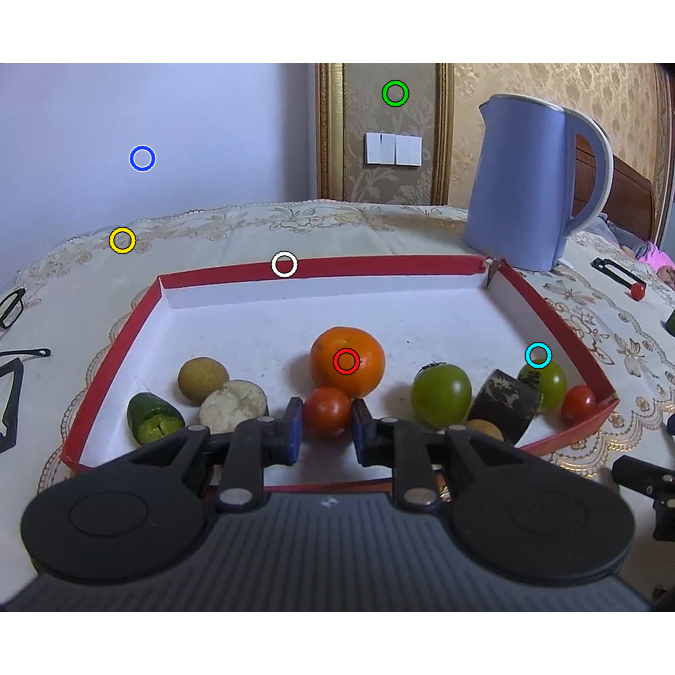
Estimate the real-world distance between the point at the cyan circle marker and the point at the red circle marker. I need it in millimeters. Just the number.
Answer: 160
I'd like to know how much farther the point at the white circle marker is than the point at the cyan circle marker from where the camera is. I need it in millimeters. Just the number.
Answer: 50
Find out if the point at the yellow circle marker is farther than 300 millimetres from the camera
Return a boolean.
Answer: true
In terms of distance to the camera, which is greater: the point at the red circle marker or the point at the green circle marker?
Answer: point at the green circle marker
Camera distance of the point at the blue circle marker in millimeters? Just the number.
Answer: 648
